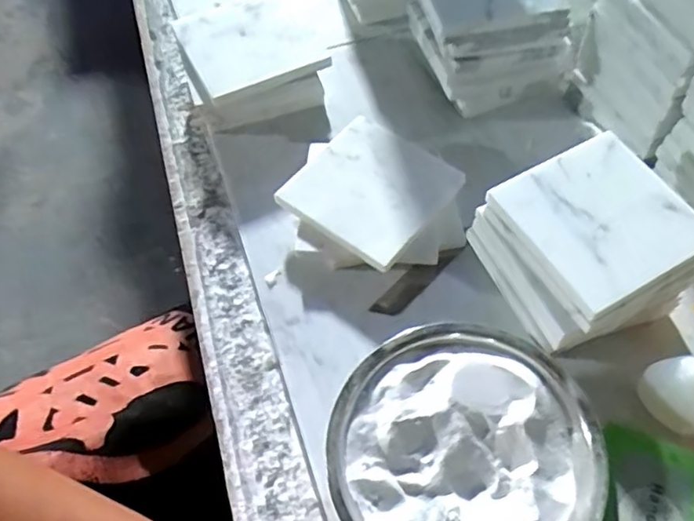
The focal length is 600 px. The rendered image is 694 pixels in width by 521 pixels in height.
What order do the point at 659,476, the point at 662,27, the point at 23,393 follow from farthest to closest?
the point at 23,393 > the point at 662,27 > the point at 659,476

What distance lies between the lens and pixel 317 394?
399mm

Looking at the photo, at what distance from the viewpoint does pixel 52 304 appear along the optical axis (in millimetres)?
1312

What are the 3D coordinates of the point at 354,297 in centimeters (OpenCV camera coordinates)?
(0.5, 2.6, 42.9)

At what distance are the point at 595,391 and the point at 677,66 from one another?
217mm

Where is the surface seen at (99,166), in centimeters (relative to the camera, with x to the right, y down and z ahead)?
(-53.5, -20.3, 134.6)

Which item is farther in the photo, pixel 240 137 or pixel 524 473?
pixel 240 137

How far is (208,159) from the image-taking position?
50.6 centimetres

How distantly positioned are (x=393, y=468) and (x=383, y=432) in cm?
2.0

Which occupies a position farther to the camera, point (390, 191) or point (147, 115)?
point (147, 115)

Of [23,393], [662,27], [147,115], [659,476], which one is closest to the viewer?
[659,476]

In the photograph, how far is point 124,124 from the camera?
1.34m

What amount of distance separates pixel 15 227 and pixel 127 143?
0.956ft

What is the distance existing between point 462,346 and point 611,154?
155mm

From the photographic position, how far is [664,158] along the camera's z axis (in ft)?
1.38

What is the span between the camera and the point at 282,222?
0.47 m

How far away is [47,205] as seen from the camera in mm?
1339

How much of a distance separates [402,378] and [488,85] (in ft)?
0.87

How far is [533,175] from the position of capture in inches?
14.68

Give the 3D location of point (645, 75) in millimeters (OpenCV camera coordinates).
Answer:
(207, -128, 408)

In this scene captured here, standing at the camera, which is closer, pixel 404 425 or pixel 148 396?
pixel 404 425

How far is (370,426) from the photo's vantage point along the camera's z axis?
0.35m

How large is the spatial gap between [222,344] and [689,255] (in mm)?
308
